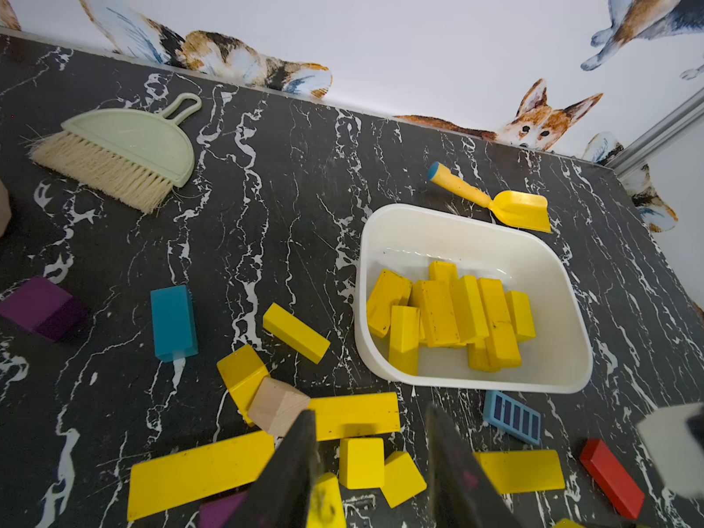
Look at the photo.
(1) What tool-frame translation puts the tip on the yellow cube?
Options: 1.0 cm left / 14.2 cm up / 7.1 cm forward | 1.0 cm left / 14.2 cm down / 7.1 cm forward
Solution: 1.0 cm left / 14.2 cm down / 7.1 cm forward
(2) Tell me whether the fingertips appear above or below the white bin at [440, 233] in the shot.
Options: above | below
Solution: below
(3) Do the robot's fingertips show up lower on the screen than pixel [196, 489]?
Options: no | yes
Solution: no
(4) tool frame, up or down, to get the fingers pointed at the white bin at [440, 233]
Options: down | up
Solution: down
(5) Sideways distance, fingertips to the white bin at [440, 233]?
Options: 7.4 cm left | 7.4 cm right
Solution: 7.4 cm right
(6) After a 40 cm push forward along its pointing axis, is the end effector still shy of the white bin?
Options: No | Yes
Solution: No
